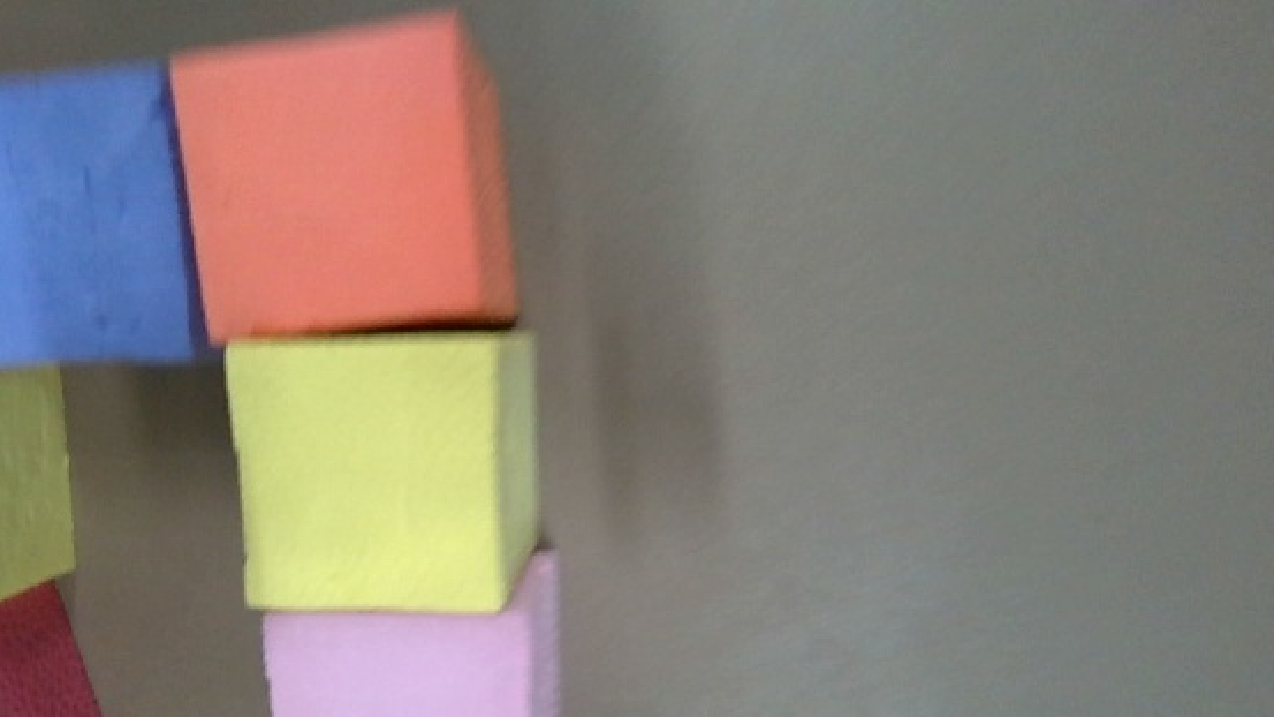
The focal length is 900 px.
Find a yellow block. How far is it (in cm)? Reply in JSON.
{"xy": [385, 448], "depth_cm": 19.1}
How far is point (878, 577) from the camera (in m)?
0.246
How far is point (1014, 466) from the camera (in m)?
0.236
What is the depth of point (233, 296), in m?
0.193
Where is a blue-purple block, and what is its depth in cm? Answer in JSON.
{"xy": [54, 171], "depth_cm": 19.4}
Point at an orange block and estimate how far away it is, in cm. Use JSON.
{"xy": [344, 171], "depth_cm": 18.5}
